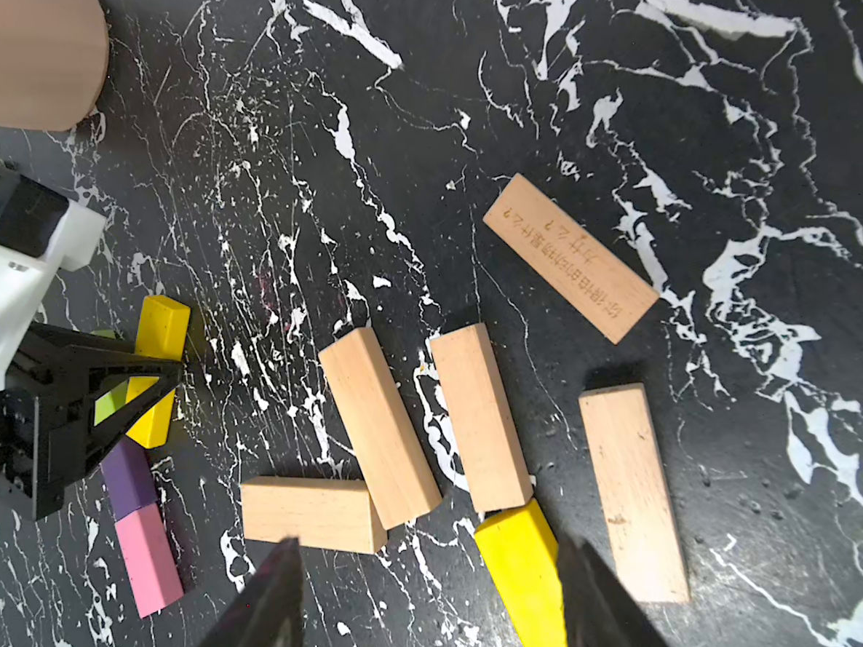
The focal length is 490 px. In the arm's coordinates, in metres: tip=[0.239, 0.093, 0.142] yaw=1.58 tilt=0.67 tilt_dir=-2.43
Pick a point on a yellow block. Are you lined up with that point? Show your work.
Yellow block: at (516, 542)
Where the gripper would land if it went straight down: (579, 418)
Error right in the picture ≈ -0.023 m
Error up in the picture ≈ -0.049 m
Picture right, in the arm's axes = (cos(yaw), sin(yaw)) = (cos(1.58), sin(1.58)) = (-0.009, 1.000)
Picture up, in the arm's axes = (-sin(yaw), cos(yaw)) = (-1.000, -0.009)
Move = error right * picture right + error up * picture up = -0.023 * (-0.009, 1.000) + (-0.049) * (-1.000, -0.009) = (0.049, -0.023) m
Goal = tip + move = (0.239, 0.093) + (0.049, -0.023) = (0.288, 0.070) m
Length of the move = sqrt(0.049^2 + (-0.023)^2) = 0.054 m
Lined up (within 0.02 m)? 0.054 >= 0.02, so no
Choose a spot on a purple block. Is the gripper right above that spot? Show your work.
Purple block: at (128, 475)
Where the gripper would land if it went straight down: (579, 418)
Error right in the picture ≈ -0.293 m
Error up in the picture ≈ -0.062 m
Picture right, in the arm's axes = (cos(yaw), sin(yaw)) = (cos(1.58), sin(1.58)) = (-0.009, 1.000)
Picture up, in the arm's axes = (-sin(yaw), cos(yaw)) = (-1.000, -0.009)
Move = error right * picture right + error up * picture up = -0.293 * (-0.009, 1.000) + (-0.062) * (-1.000, -0.009) = (0.065, -0.292) m
Goal = tip + move = (0.239, 0.093) + (0.065, -0.292) = (0.304, -0.199) m
Length of the move = sqrt(0.065^2 + (-0.292)^2) = 0.299 m
Lined up (within 0.02 m)? 0.299 >= 0.02, so no
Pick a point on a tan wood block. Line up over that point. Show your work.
Tan wood block: at (535, 227)
Where the gripper would land if it went straight down: (579, 418)
Error right in the picture ≈ -0.014 m
Error up in the picture ≈ 0.077 m
Picture right, in the arm's axes = (cos(yaw), sin(yaw)) = (cos(1.58), sin(1.58)) = (-0.009, 1.000)
Picture up, in the arm's axes = (-sin(yaw), cos(yaw)) = (-1.000, -0.009)
Move = error right * picture right + error up * picture up = -0.014 * (-0.009, 1.000) + 0.077 * (-1.000, -0.009) = (-0.077, -0.015) m
Goal = tip + move = (0.239, 0.093) + (-0.077, -0.015) = (0.162, 0.078) m
Length of the move = sqrt((-0.077)^2 + (-0.015)^2) = 0.078 m
Already lined up (within 0.02 m)? 0.078 >= 0.02, so no
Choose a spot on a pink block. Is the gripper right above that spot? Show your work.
Pink block: at (157, 588)
Where the gripper would land if it went straight down: (579, 418)
Error right in the picture ≈ -0.263 m
Error up in the picture ≈ -0.126 m
Picture right, in the arm's axes = (cos(yaw), sin(yaw)) = (cos(1.58), sin(1.58)) = (-0.009, 1.000)
Picture up, in the arm's axes = (-sin(yaw), cos(yaw)) = (-1.000, -0.009)
Move = error right * picture right + error up * picture up = -0.263 * (-0.009, 1.000) + (-0.126) * (-1.000, -0.009) = (0.128, -0.262) m
Goal = tip + move = (0.239, 0.093) + (0.128, -0.262) = (0.367, -0.169) m
Length of the move = sqrt(0.128^2 + (-0.262)^2) = 0.292 m
Lined up (within 0.02 m)? 0.292 >= 0.02, so no
